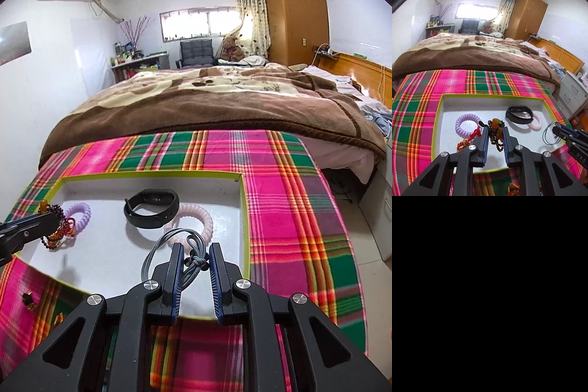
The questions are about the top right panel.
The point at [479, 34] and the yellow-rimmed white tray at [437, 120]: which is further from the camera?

point at [479, 34]

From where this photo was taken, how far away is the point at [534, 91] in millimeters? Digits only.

332

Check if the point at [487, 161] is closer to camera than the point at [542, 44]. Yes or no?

yes

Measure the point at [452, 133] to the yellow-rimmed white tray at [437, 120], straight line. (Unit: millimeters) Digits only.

39

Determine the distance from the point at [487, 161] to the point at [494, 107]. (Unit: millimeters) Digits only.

125

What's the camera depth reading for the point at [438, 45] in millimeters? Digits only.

611

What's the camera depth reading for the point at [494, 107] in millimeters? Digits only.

225

